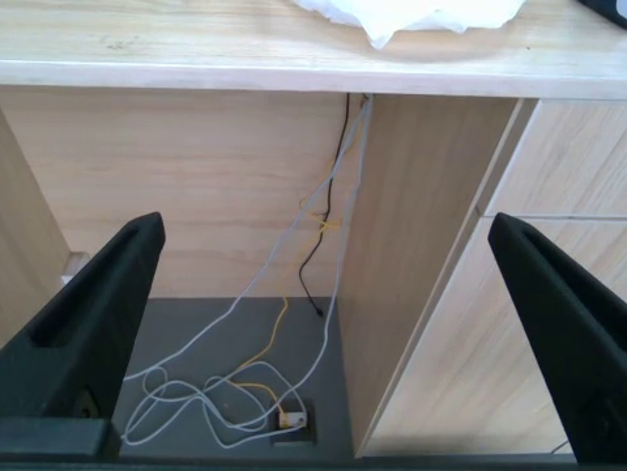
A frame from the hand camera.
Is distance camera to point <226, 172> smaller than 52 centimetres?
Nope.
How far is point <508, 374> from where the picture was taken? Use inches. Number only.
28
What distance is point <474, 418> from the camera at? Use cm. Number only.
85
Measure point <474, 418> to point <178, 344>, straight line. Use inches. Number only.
31
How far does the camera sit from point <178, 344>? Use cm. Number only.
121
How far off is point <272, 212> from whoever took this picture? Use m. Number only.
1.09
